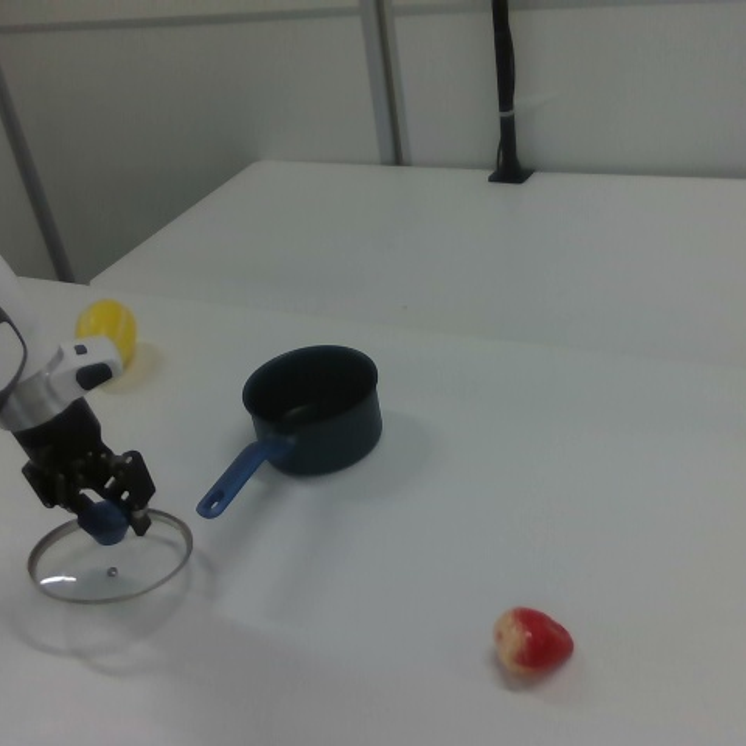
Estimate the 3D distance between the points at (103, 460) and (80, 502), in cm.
9.6
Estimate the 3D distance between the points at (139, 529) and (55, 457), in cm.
12.8
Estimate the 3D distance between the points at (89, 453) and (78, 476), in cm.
3.2
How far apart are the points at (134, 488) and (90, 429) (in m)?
0.07
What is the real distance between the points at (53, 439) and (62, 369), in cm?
7.2
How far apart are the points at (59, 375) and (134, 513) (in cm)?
18.0
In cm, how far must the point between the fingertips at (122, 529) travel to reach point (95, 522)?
3.2
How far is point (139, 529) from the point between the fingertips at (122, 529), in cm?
3.9
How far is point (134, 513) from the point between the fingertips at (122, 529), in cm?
5.0
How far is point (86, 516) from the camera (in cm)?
101.2
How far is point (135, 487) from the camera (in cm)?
94.5
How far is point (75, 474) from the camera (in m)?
0.94
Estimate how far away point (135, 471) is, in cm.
94.4
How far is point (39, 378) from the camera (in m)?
0.87
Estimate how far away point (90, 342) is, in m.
0.93
